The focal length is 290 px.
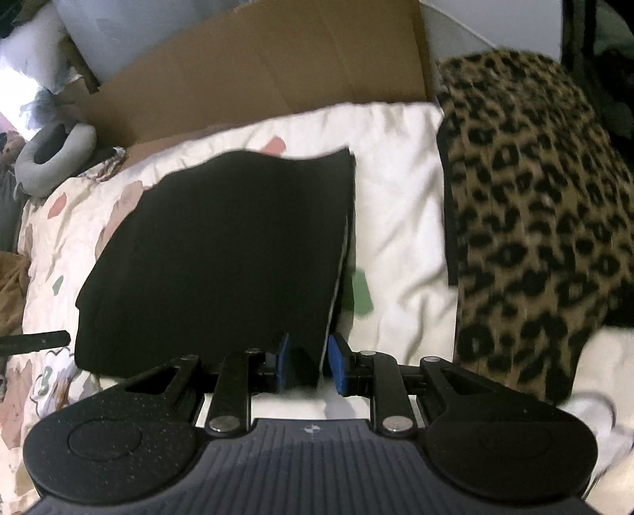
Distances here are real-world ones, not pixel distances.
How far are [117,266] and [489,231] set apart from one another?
1.272ft

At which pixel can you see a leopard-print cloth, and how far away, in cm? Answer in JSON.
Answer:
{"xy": [531, 214], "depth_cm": 15.6}

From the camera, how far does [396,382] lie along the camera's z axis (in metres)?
0.078

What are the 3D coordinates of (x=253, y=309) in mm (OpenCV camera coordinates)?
(-48, 30, 226)

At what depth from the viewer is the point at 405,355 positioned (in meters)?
0.182

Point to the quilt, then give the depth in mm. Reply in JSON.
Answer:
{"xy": [396, 206], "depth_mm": 257}

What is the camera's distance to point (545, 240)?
0.490ft

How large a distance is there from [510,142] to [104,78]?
2.872ft

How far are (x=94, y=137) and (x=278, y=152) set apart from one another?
0.613m

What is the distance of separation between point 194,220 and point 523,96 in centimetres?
35.3

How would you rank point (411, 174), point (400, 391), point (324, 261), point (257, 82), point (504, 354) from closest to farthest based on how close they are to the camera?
point (400, 391), point (504, 354), point (324, 261), point (411, 174), point (257, 82)

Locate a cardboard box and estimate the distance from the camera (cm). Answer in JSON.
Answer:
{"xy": [261, 75], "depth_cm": 39.7}

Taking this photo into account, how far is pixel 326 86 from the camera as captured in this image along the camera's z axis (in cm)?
38.0

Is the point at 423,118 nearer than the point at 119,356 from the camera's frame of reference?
No

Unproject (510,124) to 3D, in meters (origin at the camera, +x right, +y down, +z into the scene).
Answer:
(0.151, -0.112, 0.170)

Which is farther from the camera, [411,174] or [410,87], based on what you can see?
[410,87]

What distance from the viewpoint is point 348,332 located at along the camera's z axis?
0.697 ft

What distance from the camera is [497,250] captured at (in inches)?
6.71

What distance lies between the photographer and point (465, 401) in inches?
2.43

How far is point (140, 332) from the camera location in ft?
0.823
